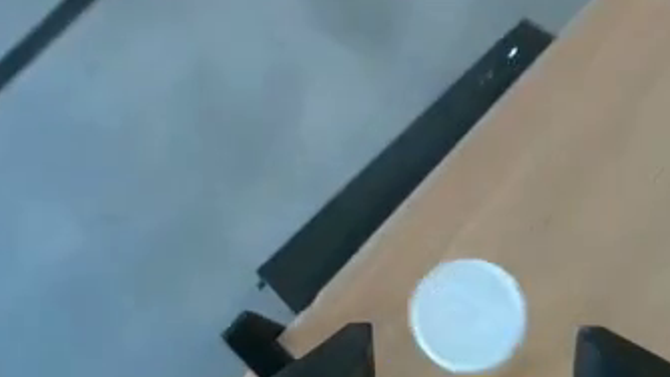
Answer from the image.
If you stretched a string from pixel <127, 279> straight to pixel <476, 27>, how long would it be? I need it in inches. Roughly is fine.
34 inches

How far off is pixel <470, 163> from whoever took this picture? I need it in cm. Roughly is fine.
Its depth is about 22 centimeters.

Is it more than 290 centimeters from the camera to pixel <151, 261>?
No.

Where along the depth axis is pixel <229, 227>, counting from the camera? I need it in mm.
Roughly 1334 millimeters from the viewpoint.

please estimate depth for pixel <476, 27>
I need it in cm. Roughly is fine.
134 centimeters, roughly.

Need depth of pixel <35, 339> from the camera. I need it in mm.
1369 millimeters, roughly.

